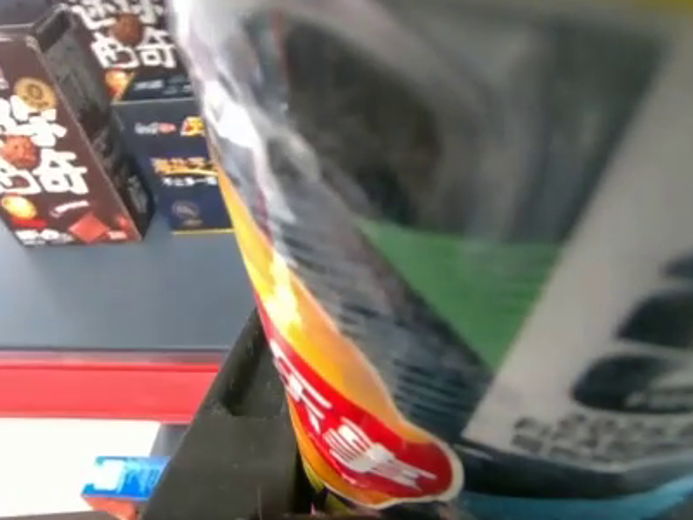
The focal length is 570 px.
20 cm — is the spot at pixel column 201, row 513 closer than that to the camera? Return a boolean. True
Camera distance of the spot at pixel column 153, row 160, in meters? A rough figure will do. 0.35 m.
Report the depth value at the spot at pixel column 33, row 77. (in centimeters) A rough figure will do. 31 cm.
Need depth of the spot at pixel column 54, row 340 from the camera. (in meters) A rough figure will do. 0.35 m.
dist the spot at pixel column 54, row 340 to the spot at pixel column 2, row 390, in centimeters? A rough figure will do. 4 cm.
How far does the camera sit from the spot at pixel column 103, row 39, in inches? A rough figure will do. 18 in.
